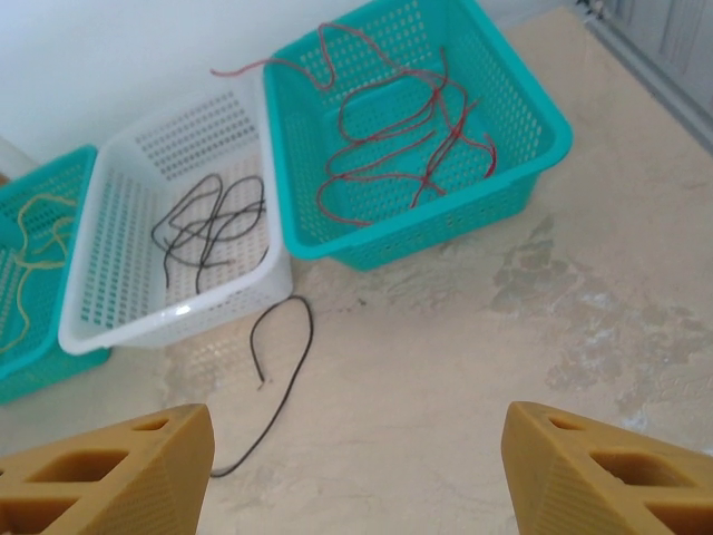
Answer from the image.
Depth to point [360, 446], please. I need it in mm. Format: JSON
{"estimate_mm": 395}
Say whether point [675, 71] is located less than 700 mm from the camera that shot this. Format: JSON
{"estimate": true}
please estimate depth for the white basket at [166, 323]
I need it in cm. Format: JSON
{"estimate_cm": 41.6}
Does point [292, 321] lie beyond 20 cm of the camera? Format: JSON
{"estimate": true}
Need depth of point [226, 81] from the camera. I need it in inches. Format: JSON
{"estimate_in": 23.3}
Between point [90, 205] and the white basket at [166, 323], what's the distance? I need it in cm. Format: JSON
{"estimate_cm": 25.4}
